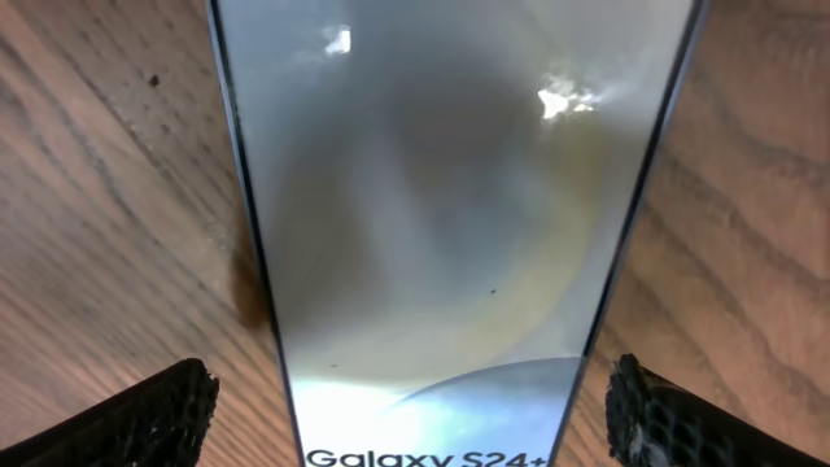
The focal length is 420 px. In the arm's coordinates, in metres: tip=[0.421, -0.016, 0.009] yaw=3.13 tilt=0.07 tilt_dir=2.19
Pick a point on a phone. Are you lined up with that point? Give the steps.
Phone: at (448, 122)
Going straight down, the gripper lands at: (411, 368)
Error right in the picture ~ 0.006 m
Error up in the picture ~ 0.057 m
Picture right, in the arm's axes = (cos(yaw), sin(yaw)) = (cos(3.13), sin(3.13)) = (-1.000, 0.012)
Picture up, in the arm's axes = (-sin(yaw), cos(yaw)) = (-0.012, -1.000)
Move = error right * picture right + error up * picture up = 0.006 * (-1.000, 0.012) + 0.057 * (-0.012, -1.000) = (-0.007, -0.057) m
New position = tip + move = (0.421, -0.016) + (-0.007, -0.057) = (0.414, -0.073) m
Length of the move = sqrt((-0.007)**2 + (-0.057)**2) = 0.057 m
Lined up (within 0.02 m)? 0.057 >= 0.02, so no
